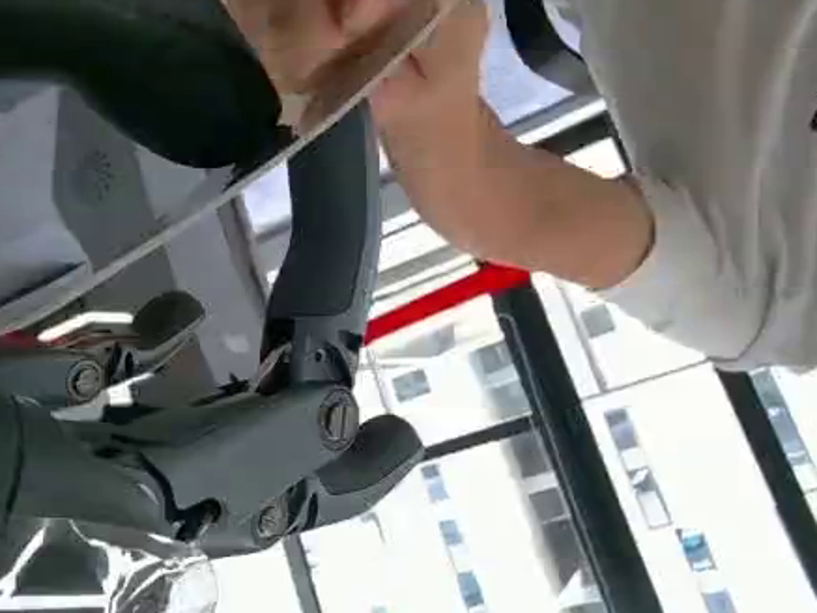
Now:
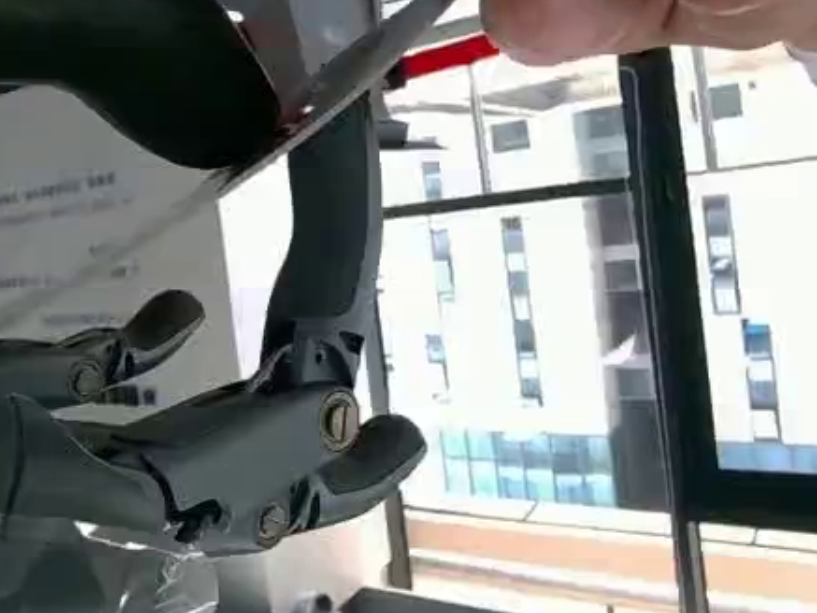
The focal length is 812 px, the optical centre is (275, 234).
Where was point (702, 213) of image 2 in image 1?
[606, 430]
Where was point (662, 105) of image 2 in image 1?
[541, 334]
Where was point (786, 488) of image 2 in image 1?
out of view
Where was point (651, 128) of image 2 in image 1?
[539, 358]
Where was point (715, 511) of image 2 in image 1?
out of view
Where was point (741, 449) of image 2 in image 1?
out of view
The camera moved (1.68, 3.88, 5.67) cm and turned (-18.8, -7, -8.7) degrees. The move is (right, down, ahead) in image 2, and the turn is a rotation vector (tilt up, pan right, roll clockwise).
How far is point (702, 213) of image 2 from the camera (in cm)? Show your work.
Same point in image 1: (606, 430)
Lens distortion: small
Corrected for the turn = (606, 430) rotated by (18.8, 7, 8.7) degrees = (700, 220)
Parallax in y = 220 - 213 = 7 px, too small to triangulate
Depth ≈ 320.9 cm
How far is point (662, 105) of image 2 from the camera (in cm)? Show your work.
Same point in image 1: (541, 334)
Lens distortion: small
Corrected for the turn = (541, 334) rotated by (18.8, 7, 8.7) degrees = (660, 114)
Parallax in y = 114 - 105 = 9 px, too small to triangulate
Depth ≈ 321.8 cm
